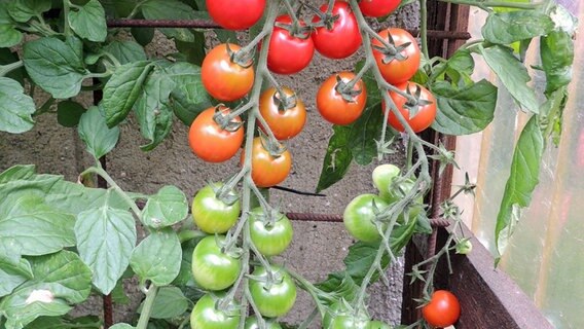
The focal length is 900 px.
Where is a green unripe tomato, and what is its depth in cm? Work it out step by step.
Location: (214, 264)
Opposite edges: (202, 240), (225, 287)
Size in pixels = sqrt((225 - 202)^2 + (287 - 240)^2) = 52 px
Real size ≈ 3.0 cm
Distance from the camera = focal length * real size / size in pixels = 900 * 3.0 / 52 = 51.9 cm
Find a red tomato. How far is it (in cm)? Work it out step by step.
Location: (288, 49)
Opposite edges: (284, 15), (292, 73)
Size in pixels = sqrt((292 - 284)^2 + (73 - 15)^2) = 59 px
Real size ≈ 3.4 cm
Distance from the camera = focal length * real size / size in pixels = 900 * 3.4 / 59 = 51.9 cm
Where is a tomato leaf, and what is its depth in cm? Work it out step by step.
Location: (519, 182)
Opposite edges: (497, 261), (537, 116)
Size in pixels = sqrt((537 - 497)^2 + (261 - 116)^2) = 150 px
Real size ≈ 9.3 cm
Distance from the camera = focal length * real size / size in pixels = 900 * 9.3 / 150 = 55.8 cm
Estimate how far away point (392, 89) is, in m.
0.525
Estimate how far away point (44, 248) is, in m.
0.538
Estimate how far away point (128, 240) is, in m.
0.547
